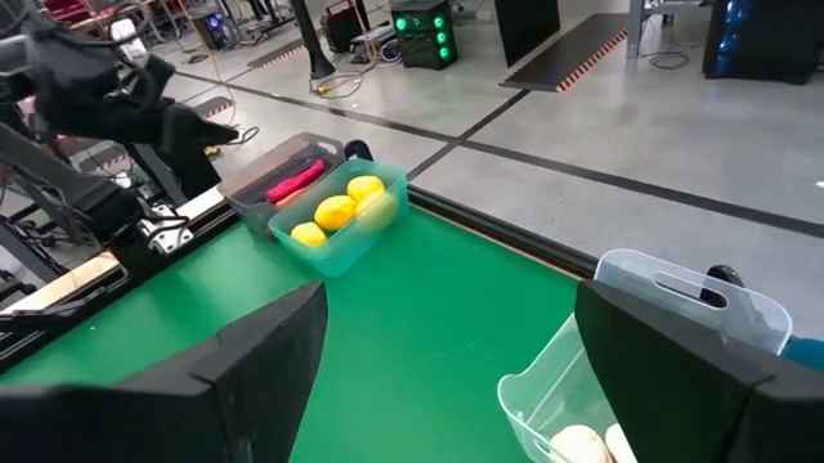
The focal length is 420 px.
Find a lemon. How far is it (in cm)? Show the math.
Location: (336, 210)
Edges: (320, 226), (350, 197)
Apparent size = √((350 − 320)² + (226 − 197)²) = 42 px
Actual size ≈ 6.3 cm
Distance from the camera = focal length × actual size / apparent size = 420 × 6.3 / 42 = 63.0 cm
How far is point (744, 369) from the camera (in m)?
0.062
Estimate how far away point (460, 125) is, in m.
2.750
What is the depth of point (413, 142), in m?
2.733
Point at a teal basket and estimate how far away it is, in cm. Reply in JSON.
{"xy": [330, 257], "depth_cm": 57.6}
